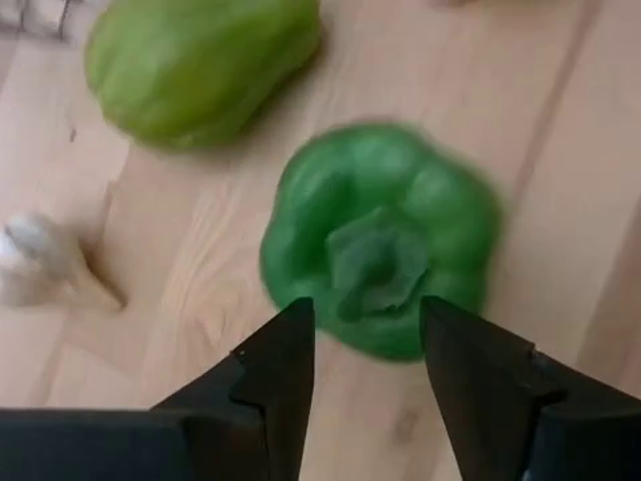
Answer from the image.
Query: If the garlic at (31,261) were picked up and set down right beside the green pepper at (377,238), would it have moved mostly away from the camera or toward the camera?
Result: toward the camera
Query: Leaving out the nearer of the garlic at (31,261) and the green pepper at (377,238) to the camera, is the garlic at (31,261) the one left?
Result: yes
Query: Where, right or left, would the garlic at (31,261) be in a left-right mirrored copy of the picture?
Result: right
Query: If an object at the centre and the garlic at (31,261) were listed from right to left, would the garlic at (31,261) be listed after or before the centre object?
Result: after
